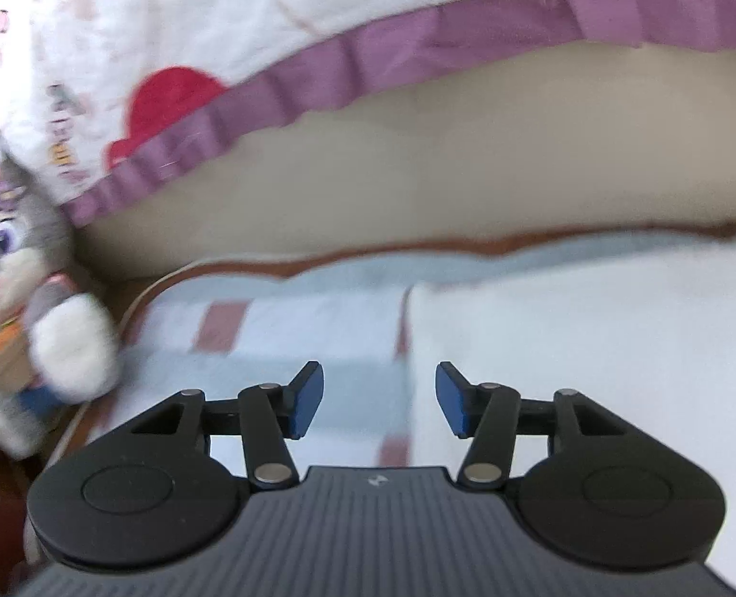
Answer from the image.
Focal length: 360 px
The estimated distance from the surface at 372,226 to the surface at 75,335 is 33 cm.
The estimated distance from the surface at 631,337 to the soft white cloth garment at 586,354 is 4 cm.
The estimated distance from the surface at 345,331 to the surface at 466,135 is 18 cm.
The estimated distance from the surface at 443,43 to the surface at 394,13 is 3 cm.
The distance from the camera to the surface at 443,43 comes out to 16 cm.
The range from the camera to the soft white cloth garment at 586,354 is 21 cm.
